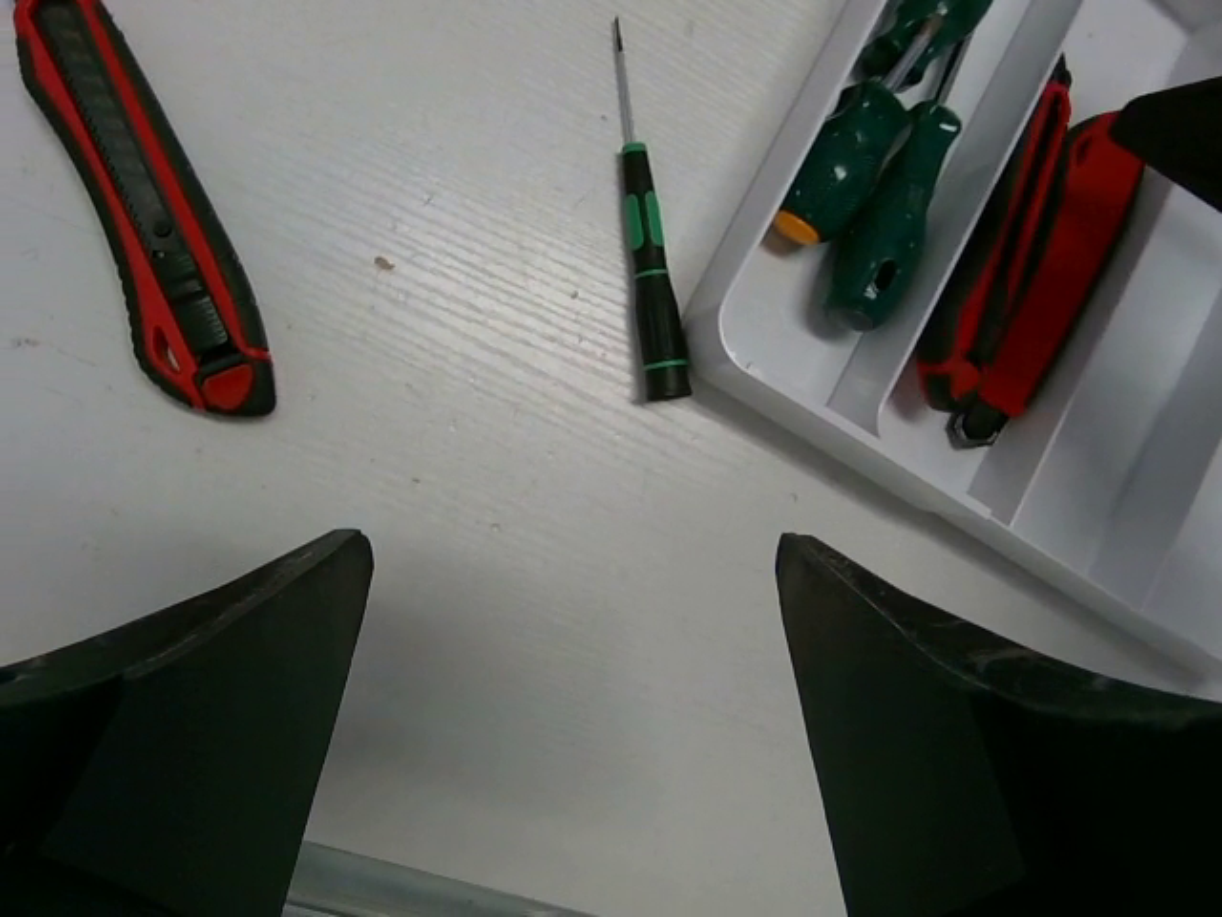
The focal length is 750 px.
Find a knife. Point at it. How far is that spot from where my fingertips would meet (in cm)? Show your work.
Where the fingertips would meet: at (569, 550), depth ~ 14.9 cm
Knife: at (144, 213), depth ~ 23.9 cm
Forward = object depth - fingertip depth = 23.9 - 14.9 = 9.0 cm
Right of the fingertips ~ -14.0 cm
Down from the fingertips ~ -9.8 cm
Total distance = sqrt(forward**2 + right**2 + down**2) = sqrt(9.0**2 + (-14.0)**2 + (-9.8)**2) = 19.3 cm
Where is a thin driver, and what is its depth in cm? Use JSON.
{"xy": [650, 277], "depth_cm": 28.1}
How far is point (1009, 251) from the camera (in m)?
0.298
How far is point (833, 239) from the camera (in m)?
0.309
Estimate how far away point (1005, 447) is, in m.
0.321
